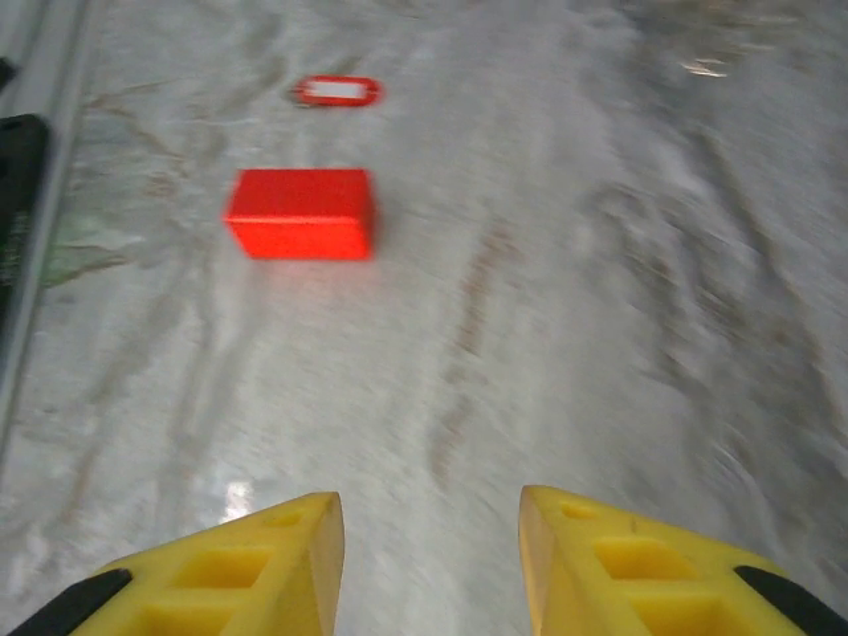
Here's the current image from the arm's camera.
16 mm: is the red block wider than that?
Yes.

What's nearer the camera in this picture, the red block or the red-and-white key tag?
red block

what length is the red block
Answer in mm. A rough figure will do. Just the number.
63

